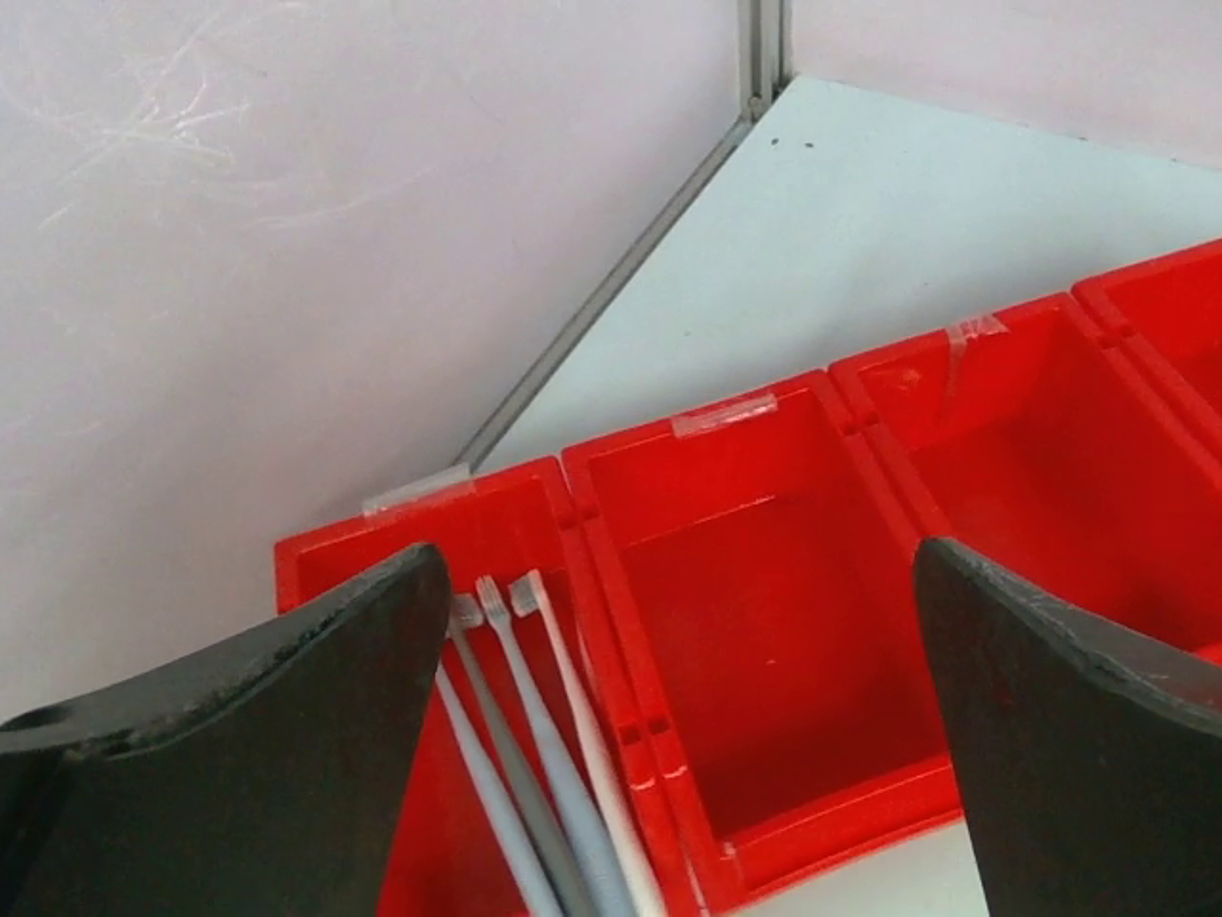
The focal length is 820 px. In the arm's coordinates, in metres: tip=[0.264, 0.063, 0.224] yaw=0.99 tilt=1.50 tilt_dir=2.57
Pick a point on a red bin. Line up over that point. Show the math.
Red bin: pixel (1016, 440)
Going straight down, the gripper lands at: (738, 833)
Gap right in the picture ≈ 0.149 m
Gap up in the picture ≈ 0.181 m
Picture right, in the arm's axes = (cos(yaw), sin(yaw)) = (cos(0.99), sin(0.99)) = (0.549, 0.836)
Picture up, in the arm's axes = (-sin(yaw), cos(yaw)) = (-0.836, 0.549)
Move = gap right * picture right + gap up * picture up = 0.149 * (0.549, 0.836) + 0.181 * (-0.836, 0.549) = (-0.070, 0.224) m
New position = tip + move = (0.264, 0.063) + (-0.070, 0.224) = (0.194, 0.287) m
Distance to move = sqrt((-0.070)^2 + 0.224^2) = 0.235 m
Lined up before the move (within 0.02 m)? 0.235 >= 0.02, so no
